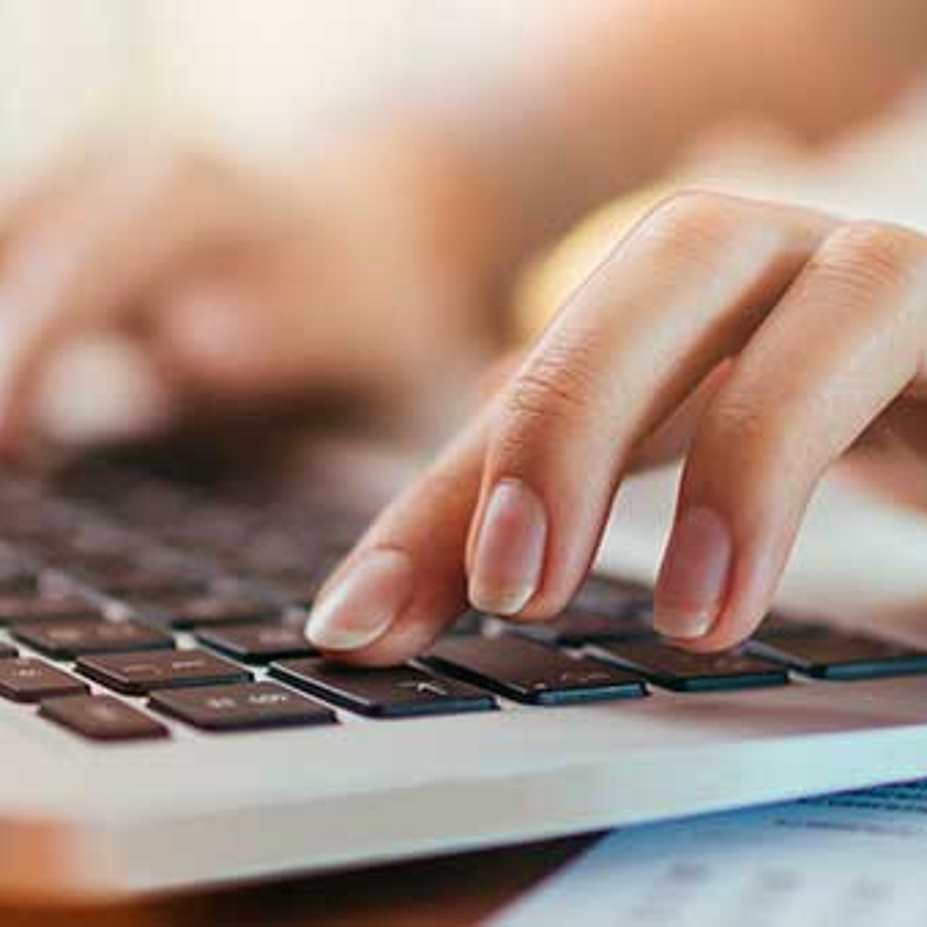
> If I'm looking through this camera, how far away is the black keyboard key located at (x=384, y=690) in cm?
25.8 cm.
